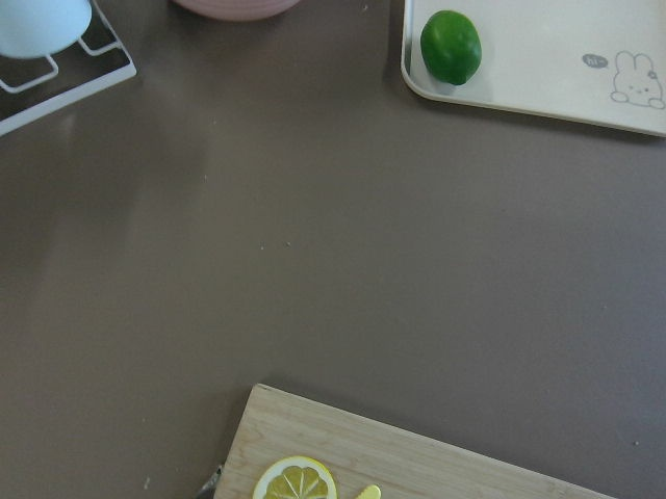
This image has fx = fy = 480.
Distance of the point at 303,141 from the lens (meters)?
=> The depth is 0.429 meters.
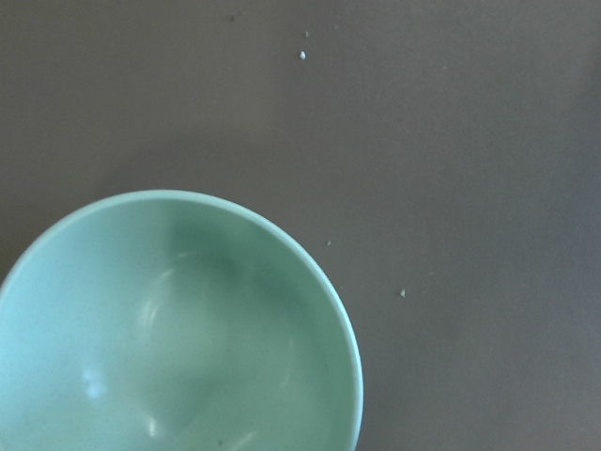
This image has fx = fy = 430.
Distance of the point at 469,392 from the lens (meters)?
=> The depth is 0.182 meters.
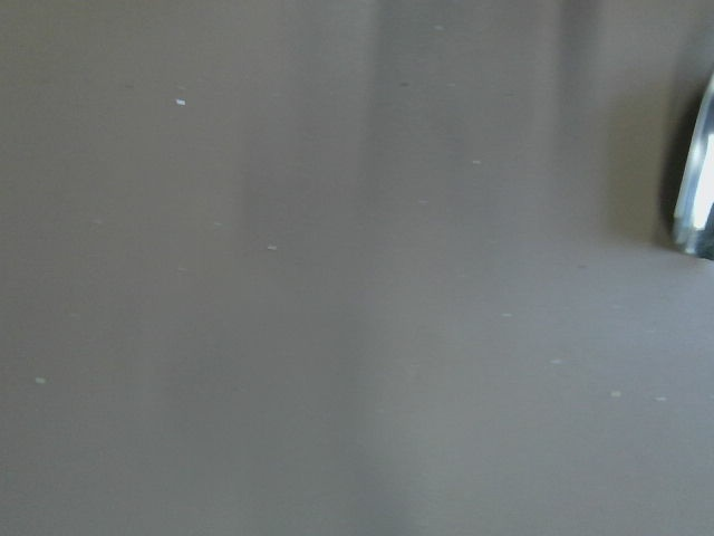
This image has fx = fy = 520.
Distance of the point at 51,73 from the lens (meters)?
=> The depth is 0.342 meters.
